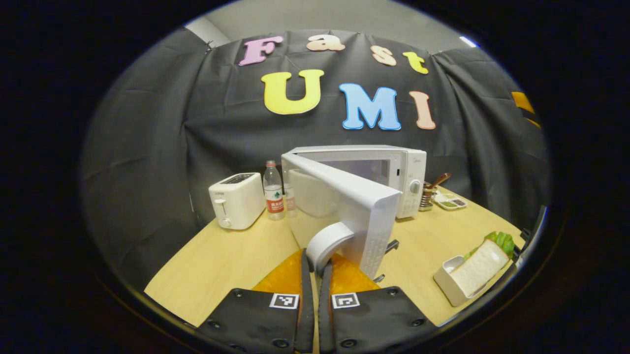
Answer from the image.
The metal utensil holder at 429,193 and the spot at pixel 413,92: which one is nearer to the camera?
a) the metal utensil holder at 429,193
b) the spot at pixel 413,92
a
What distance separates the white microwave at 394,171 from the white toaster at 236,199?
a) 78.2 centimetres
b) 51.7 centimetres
b
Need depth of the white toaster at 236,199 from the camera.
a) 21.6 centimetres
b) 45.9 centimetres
b
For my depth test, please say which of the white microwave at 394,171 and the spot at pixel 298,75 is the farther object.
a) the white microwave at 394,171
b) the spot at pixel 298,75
b
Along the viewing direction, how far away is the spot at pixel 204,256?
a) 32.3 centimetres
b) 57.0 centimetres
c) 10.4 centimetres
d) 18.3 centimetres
a
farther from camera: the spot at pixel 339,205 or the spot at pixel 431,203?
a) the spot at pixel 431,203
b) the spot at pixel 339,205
a
